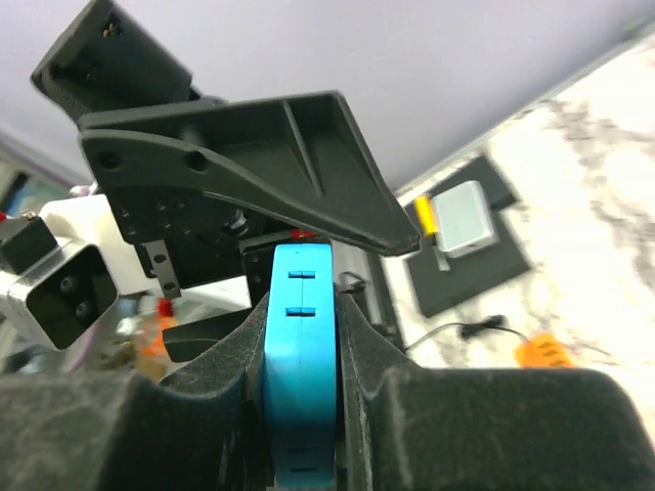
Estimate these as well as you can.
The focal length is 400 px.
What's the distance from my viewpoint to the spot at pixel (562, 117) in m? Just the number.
0.591
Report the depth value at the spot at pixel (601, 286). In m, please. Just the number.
0.454
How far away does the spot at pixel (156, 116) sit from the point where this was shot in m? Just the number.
0.146
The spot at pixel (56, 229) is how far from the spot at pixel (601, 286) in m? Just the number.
0.517
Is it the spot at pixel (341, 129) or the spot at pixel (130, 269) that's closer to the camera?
spot at pixel (341, 129)
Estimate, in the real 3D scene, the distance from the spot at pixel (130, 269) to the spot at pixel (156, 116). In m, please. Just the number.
0.103
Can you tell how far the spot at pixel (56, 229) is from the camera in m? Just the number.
0.198
